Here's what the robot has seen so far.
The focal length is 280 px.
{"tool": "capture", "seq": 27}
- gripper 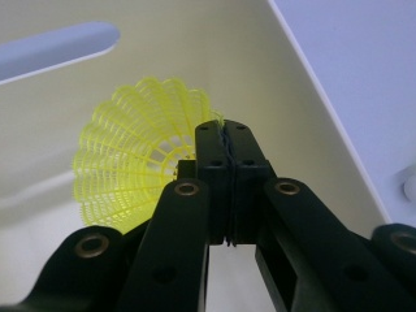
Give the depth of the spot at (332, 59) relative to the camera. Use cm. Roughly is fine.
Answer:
About 27 centimeters.
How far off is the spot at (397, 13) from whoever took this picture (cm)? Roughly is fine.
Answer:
About 30 centimeters from the camera.
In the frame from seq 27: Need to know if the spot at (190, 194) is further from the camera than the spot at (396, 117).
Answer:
No
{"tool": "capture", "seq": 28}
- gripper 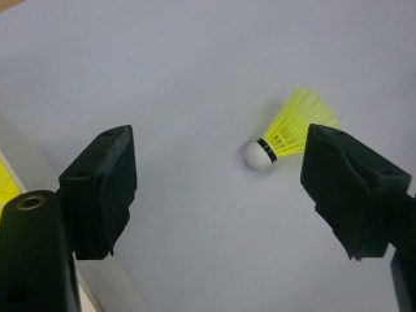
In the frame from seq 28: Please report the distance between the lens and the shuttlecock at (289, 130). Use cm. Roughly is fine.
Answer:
26 centimeters.
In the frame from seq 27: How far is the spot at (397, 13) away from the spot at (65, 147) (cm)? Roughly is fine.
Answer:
Roughly 35 centimeters.
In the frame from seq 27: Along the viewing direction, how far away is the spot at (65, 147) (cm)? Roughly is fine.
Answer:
Around 21 centimeters.
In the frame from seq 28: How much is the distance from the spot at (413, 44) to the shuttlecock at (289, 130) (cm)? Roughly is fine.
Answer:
About 25 centimeters apart.
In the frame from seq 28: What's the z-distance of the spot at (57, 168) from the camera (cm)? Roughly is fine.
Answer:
I'd estimate 25 centimeters.
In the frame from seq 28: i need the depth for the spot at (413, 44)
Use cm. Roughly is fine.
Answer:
Roughly 37 centimeters.
